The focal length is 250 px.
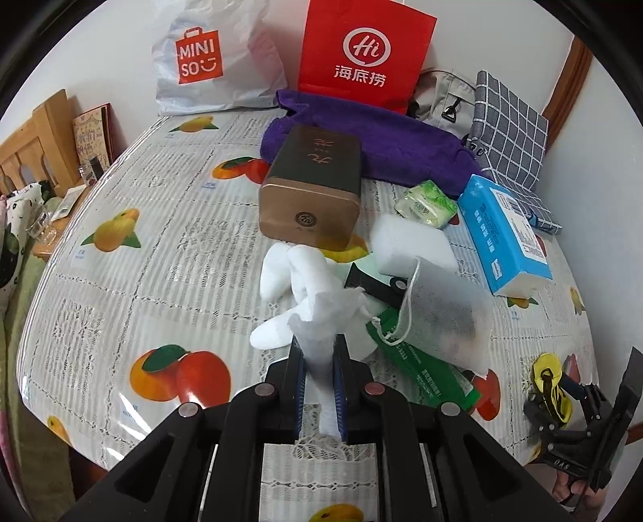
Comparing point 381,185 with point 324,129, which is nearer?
point 324,129

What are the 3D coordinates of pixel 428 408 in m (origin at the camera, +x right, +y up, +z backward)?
(0.037, -0.043, -0.068)

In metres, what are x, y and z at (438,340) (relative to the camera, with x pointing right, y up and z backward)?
(0.091, -0.046, -0.167)

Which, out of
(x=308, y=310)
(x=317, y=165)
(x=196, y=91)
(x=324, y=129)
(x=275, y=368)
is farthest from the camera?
(x=196, y=91)

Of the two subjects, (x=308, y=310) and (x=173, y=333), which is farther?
(x=173, y=333)

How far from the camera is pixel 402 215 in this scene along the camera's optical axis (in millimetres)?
269

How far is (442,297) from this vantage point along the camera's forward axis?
17.5cm

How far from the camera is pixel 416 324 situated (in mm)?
170

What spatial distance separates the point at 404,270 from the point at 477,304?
0.073 m

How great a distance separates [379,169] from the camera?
28.1 cm

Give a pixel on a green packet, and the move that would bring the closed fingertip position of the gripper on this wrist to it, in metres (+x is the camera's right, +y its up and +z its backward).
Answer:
(426,370), offset (0.083, -0.034, -0.034)

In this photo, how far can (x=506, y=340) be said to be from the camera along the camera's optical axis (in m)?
0.208

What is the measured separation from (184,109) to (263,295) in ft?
1.375

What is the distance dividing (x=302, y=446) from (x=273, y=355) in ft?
0.230

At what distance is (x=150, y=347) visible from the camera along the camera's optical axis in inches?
6.05

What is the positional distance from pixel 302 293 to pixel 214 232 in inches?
5.39

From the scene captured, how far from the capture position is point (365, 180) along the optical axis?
0.969 feet

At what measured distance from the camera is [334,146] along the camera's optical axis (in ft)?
0.702

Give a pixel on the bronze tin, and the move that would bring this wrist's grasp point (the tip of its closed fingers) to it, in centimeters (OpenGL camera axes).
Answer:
[312, 193], offset (-0.4, 9.9, -4.6)
